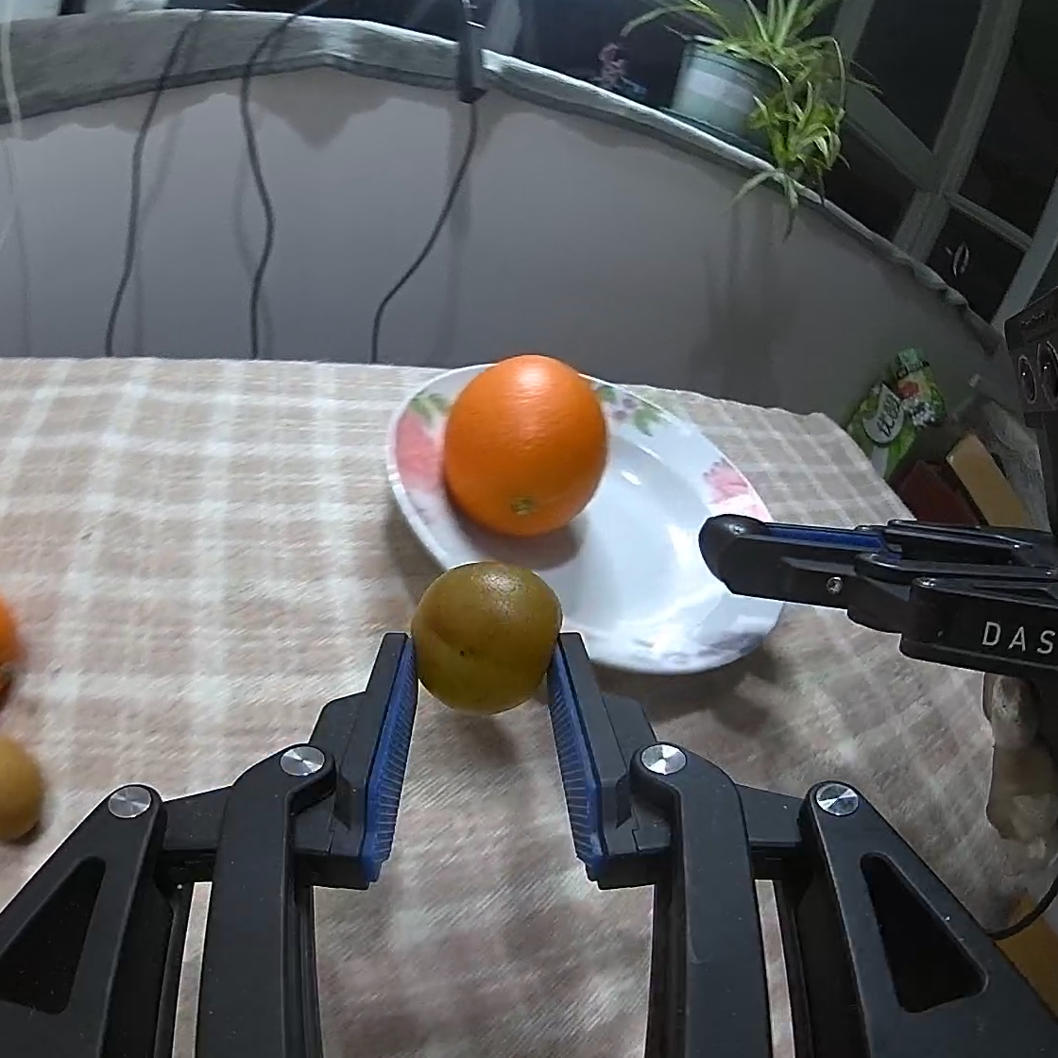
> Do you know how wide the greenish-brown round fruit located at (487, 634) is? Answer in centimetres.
2.9 centimetres
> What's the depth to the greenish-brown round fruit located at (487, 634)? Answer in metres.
0.109 metres
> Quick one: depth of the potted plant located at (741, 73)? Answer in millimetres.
433 millimetres
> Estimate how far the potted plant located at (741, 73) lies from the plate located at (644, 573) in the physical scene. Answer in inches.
21.5 inches
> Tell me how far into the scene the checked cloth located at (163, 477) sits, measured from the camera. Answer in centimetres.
21.1 centimetres
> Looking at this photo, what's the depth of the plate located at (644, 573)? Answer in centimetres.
24.2 centimetres
